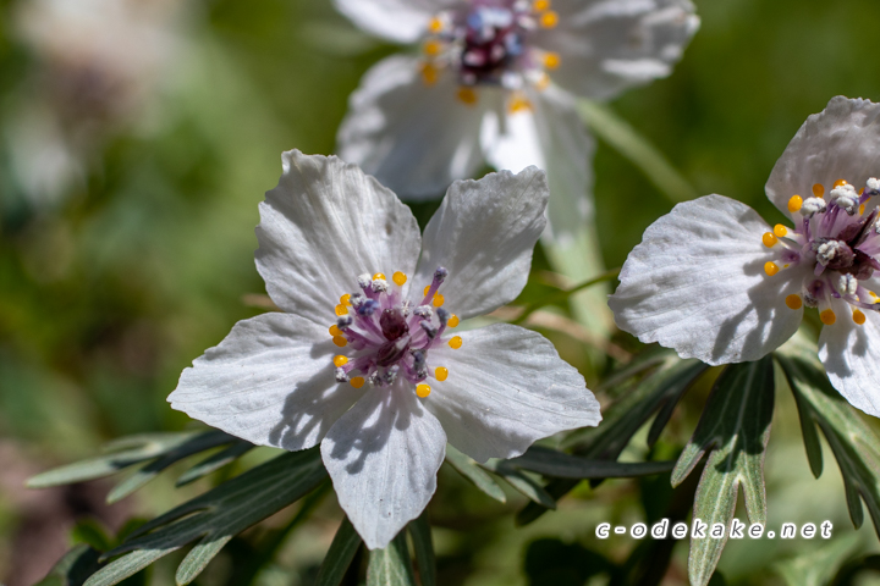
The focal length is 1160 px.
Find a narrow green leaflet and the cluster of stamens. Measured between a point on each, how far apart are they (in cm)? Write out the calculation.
Narrow green leaflet: at (132, 457), depth ≈ 5.7 cm
Cluster of stamens: at (391, 333), depth ≈ 5.4 cm
Offset in the image plane ≈ 1.4 cm
Depth offset = 5.7 - 5.4 = 0.3 cm
Total distance = sqrt(offset in the image plane^2 + depth offset^2) = sqrt(1.4^2 + 0.3^2) = 1.4 cm
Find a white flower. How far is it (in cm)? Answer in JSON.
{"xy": [389, 337], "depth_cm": 5.4}
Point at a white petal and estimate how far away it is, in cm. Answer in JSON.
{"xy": [707, 286], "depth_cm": 5.2}
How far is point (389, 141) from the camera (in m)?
0.07
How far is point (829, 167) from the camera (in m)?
0.05
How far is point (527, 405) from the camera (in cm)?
5.0
